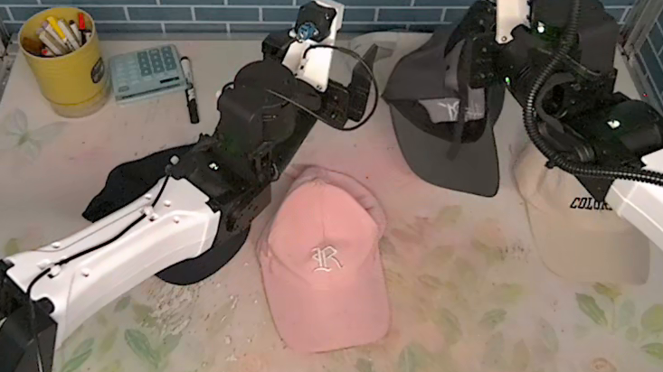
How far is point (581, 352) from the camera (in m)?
0.883
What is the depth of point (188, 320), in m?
0.896
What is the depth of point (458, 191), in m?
0.933
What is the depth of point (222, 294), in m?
0.920
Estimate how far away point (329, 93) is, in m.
0.694
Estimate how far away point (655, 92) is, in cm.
122.0
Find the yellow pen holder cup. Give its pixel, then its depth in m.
(65, 60), 1.003 m
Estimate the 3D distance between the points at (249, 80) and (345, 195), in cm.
37.2
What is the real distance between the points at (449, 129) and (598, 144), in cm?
37.8
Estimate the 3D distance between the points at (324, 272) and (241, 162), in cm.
31.9
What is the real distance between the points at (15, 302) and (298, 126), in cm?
30.6
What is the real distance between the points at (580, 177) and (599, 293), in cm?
46.9
